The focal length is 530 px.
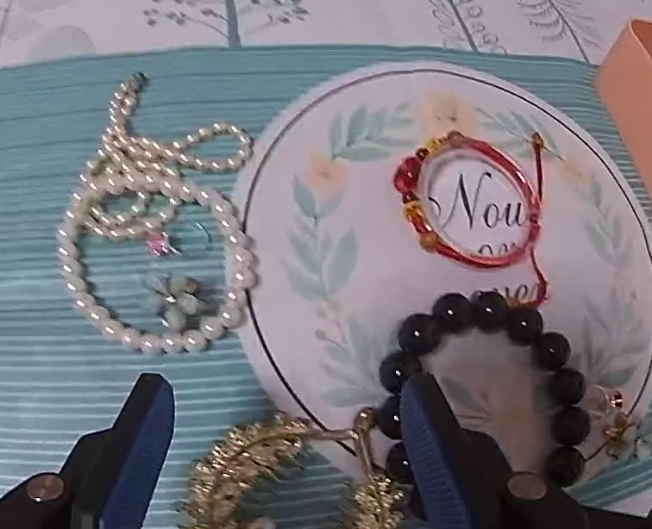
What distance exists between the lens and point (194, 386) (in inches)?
6.80

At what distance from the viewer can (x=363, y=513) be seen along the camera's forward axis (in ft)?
0.534

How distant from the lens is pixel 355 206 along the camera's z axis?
0.692 feet

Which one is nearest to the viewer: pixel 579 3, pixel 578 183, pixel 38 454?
pixel 38 454

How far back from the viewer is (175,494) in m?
0.157

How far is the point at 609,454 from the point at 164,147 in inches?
8.66

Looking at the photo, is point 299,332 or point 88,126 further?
point 88,126

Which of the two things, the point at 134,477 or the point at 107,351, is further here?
the point at 107,351

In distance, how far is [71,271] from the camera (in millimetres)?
176

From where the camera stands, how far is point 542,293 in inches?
8.19

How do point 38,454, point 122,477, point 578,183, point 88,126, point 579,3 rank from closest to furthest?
point 122,477 < point 38,454 < point 88,126 < point 578,183 < point 579,3

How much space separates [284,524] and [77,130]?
0.178m

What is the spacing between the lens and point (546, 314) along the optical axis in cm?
20.5

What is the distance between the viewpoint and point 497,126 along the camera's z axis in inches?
9.53

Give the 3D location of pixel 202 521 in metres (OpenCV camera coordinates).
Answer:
(-0.038, 0.084, 0.153)

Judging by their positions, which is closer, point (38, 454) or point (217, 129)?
point (38, 454)

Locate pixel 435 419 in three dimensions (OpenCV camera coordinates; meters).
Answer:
(0.022, 0.031, 0.103)

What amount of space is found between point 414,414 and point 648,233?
0.194 meters

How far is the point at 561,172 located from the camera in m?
0.237

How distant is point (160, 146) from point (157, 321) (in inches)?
2.79

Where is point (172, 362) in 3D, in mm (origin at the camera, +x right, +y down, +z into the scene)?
(-53, 34, 174)

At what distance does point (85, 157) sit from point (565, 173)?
220 mm

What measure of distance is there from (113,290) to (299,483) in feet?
0.311
